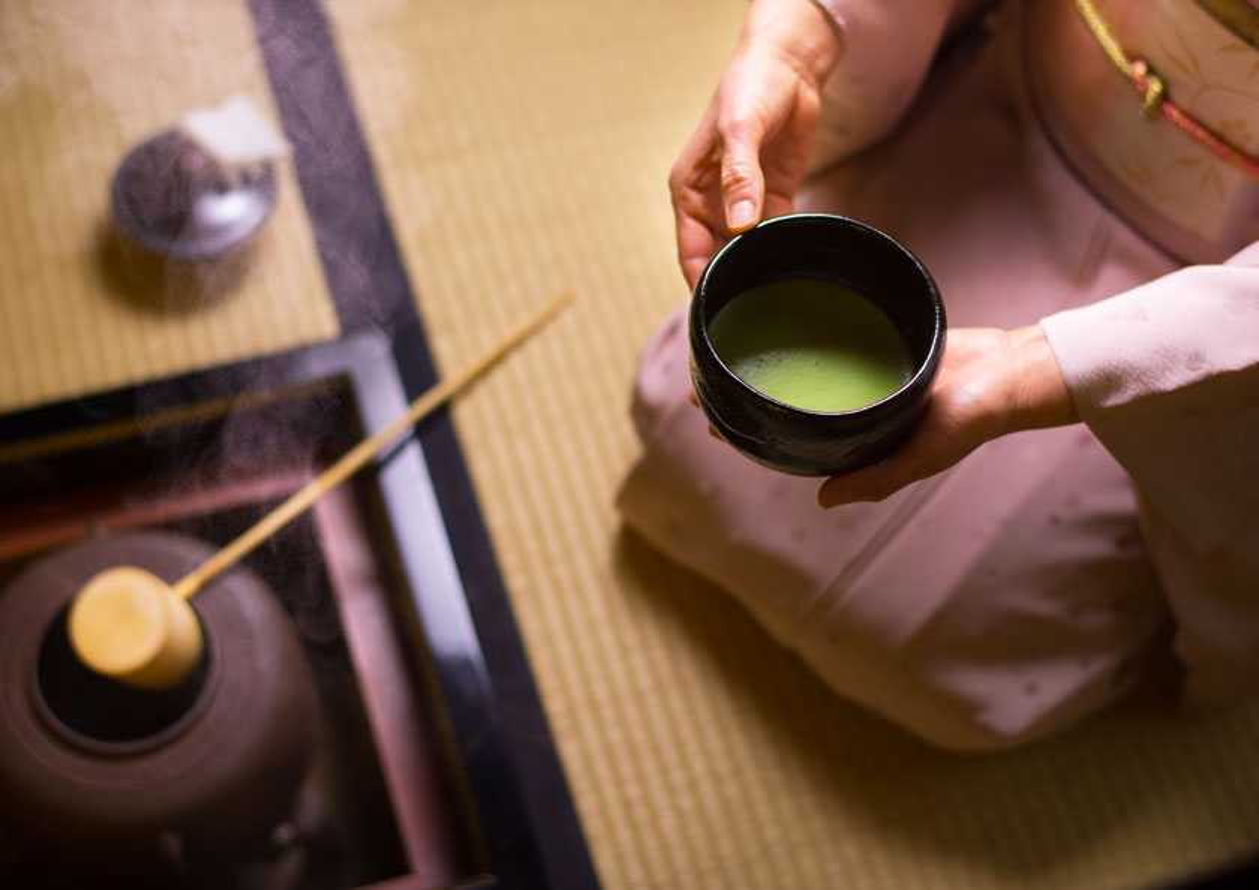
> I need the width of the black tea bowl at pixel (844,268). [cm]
12.1 centimeters
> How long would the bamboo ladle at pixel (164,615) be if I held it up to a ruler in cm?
33.2 centimeters
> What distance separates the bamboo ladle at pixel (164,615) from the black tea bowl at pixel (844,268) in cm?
41.2 centimeters
